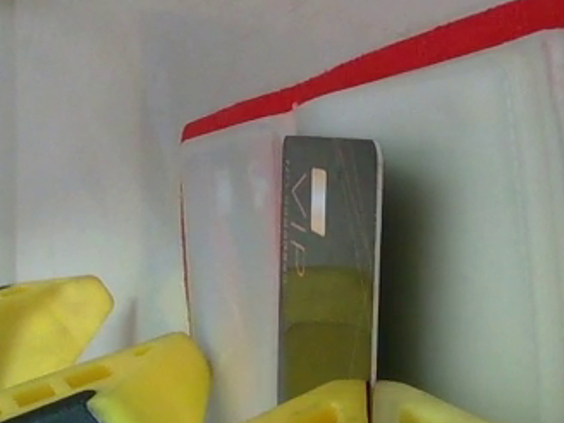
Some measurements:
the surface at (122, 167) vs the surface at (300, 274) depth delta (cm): 18
